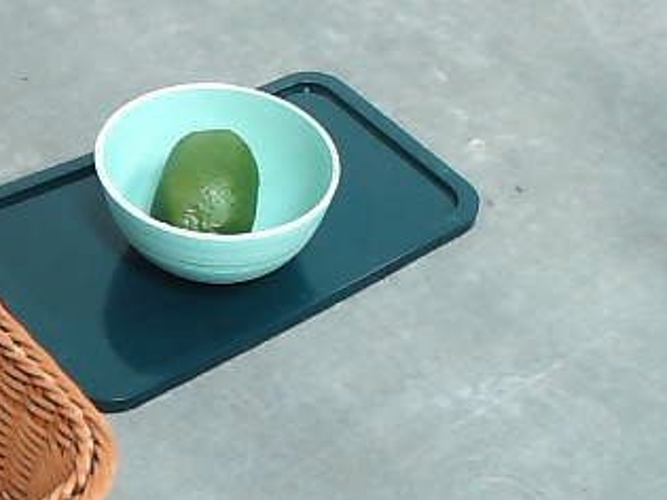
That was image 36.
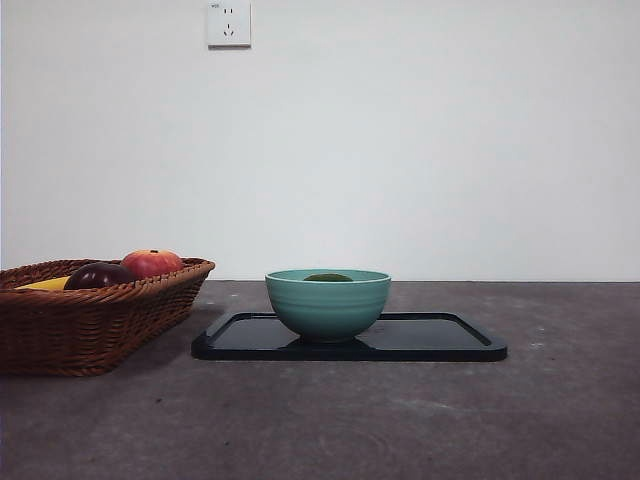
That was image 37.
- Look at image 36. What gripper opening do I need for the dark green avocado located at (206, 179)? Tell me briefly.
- Just about 0.049m.
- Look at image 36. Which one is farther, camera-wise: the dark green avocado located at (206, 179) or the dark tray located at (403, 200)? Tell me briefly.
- That's the dark tray.
